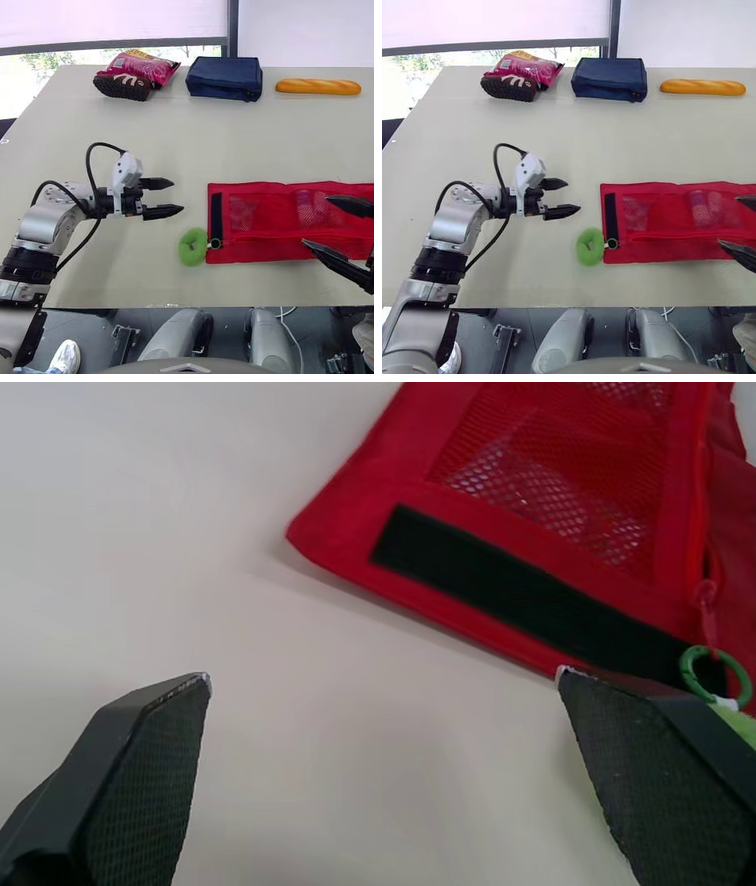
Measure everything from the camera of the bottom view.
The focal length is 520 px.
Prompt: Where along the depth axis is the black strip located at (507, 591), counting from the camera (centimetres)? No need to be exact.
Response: Approximately 17 centimetres.

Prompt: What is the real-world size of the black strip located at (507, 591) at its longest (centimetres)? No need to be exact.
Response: close to 10 centimetres

